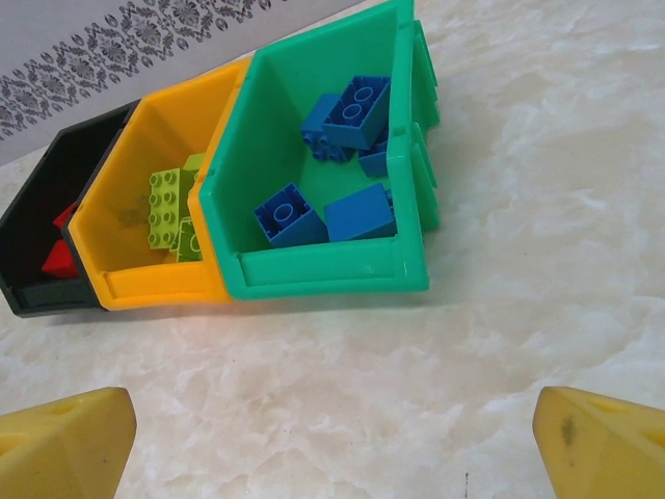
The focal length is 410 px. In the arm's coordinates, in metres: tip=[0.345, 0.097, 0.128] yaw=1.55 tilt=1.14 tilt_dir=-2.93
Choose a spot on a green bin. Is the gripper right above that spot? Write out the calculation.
Green bin: pixel (322, 272)
Spot straight below the gripper: (451, 476)
Offset right in the image ≈ -0.044 m
Offset up in the image ≈ 0.096 m
Image right, in the arm's axes = (cos(yaw), sin(yaw)) = (cos(1.55), sin(1.55)) = (0.021, 1.000)
Image up, in the arm's axes = (-sin(yaw), cos(yaw)) = (-1.000, 0.021)
Move = offset right × image right + offset up × image up = -0.044 × (0.021, 1.000) + 0.096 × (-1.000, 0.021) = (-0.097, -0.042) m
New position = tip + move = (0.345, 0.097) + (-0.097, -0.042) = (0.248, 0.055) m
Distance to move = √((-0.097)² + (-0.042)²) = 0.106 m
Lined up (within 0.02 m)? 0.106 ≥ 0.02, so no
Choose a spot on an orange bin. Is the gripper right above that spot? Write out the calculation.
Orange bin: pixel (156, 289)
Spot straight below the gripper: (451, 476)
Offset right in the image ≈ -0.171 m
Offset up in the image ≈ 0.118 m
Image right, in the arm's axes = (cos(yaw), sin(yaw)) = (cos(1.55), sin(1.55)) = (0.021, 1.000)
Image up, in the arm's axes = (-sin(yaw), cos(yaw)) = (-1.000, 0.021)
Move = offset right × image right + offset up × image up = -0.171 × (0.021, 1.000) + 0.118 × (-1.000, 0.021) = (-0.122, -0.169) m
New position = tip + move = (0.345, 0.097) + (-0.122, -0.169) = (0.223, -0.072) m
Distance to move = √((-0.122)² + (-0.169)²) = 0.208 m
Lined up (within 0.02 m)? 0.208 ≥ 0.02, so no
